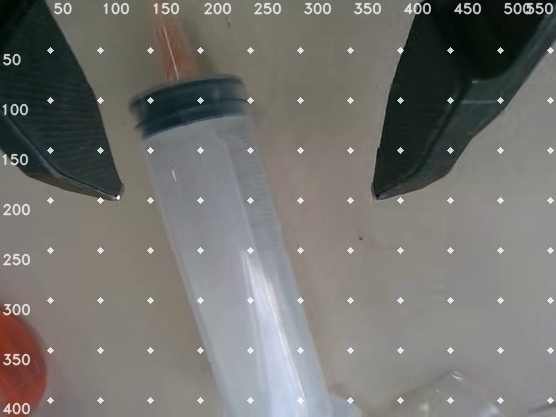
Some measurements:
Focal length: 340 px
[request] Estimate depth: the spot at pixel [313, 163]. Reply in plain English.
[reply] From the viewpoint of this photo, the spot at pixel [313, 163] is 12.5 centimeters away.
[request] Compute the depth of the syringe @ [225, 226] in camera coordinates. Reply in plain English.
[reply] The range from the camera to the syringe @ [225, 226] is 13.5 centimeters.
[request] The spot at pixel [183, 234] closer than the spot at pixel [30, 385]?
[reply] Yep
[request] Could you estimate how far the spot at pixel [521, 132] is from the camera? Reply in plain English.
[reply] The distance between the lens and the spot at pixel [521, 132] is 11.0 centimeters.
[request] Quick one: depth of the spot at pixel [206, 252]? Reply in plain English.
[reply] The spot at pixel [206, 252] lies at roughly 13.7 centimeters from the camera.
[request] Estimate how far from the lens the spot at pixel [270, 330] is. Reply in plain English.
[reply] The range from the camera to the spot at pixel [270, 330] is 13.8 centimeters.
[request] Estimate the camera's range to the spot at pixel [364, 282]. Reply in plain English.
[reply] Along the camera's viewing axis, the spot at pixel [364, 282] is 13.4 centimeters out.
